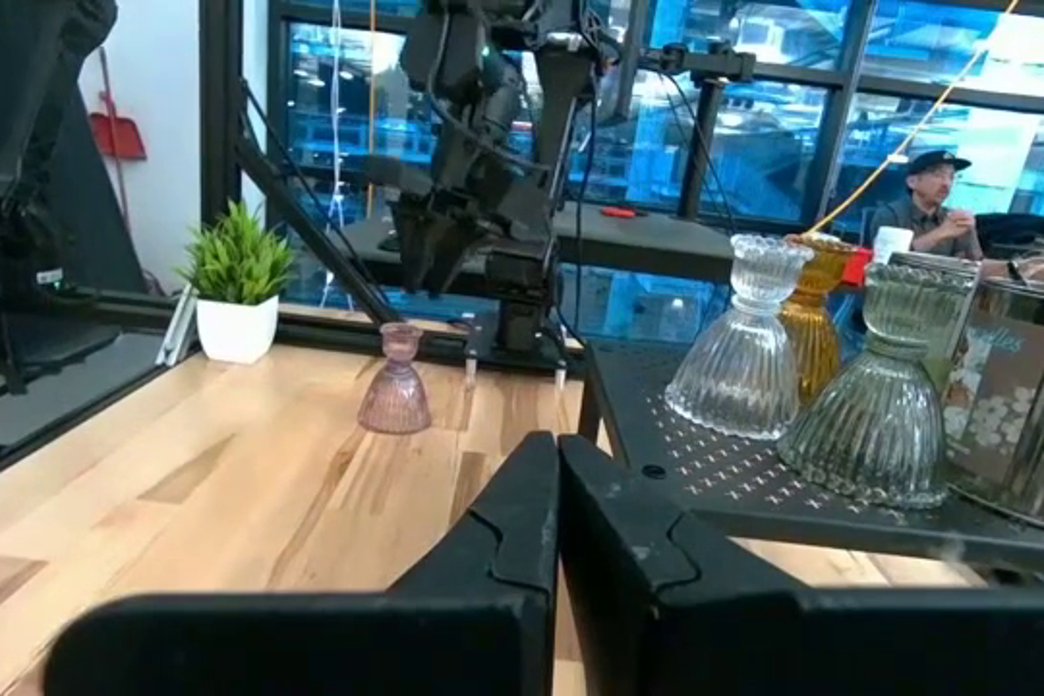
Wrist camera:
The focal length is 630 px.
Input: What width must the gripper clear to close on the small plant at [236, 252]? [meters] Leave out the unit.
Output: 0.100
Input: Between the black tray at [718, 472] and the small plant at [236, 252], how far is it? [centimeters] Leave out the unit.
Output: 56.8
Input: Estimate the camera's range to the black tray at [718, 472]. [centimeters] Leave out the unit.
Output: 26.1
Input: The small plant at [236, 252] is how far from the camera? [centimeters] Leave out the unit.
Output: 66.1
